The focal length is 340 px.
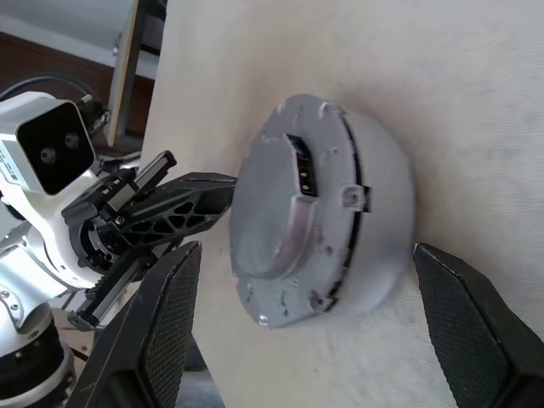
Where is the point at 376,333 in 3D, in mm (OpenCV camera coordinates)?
(38, 46, 116)

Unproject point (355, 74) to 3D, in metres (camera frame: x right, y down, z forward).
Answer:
(0.038, -0.057, 0.148)

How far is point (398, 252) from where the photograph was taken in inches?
3.98

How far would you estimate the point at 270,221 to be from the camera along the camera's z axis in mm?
112

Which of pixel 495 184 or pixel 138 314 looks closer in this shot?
pixel 138 314

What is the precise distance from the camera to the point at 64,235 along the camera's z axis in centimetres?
18.2

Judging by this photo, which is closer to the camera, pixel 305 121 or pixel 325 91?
pixel 305 121

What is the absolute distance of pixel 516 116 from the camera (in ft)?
0.29

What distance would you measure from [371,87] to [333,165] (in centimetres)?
5.9

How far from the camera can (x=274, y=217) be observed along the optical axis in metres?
0.11

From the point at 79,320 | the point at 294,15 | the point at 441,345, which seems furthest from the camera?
the point at 294,15

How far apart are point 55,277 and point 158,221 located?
81 millimetres

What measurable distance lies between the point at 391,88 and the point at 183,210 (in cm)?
11.1

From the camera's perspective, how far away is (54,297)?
21.3cm

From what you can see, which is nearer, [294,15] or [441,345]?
[441,345]

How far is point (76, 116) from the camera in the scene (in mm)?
182

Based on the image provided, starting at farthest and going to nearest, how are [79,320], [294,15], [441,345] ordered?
[294,15] > [79,320] > [441,345]

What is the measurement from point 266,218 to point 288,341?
0.08m

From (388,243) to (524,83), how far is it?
5.6 centimetres

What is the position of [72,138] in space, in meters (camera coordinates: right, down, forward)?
(-0.107, -0.034, 0.181)

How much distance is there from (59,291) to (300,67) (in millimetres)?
200

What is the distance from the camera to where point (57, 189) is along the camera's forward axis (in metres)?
0.17

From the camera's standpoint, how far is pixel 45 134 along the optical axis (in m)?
0.17
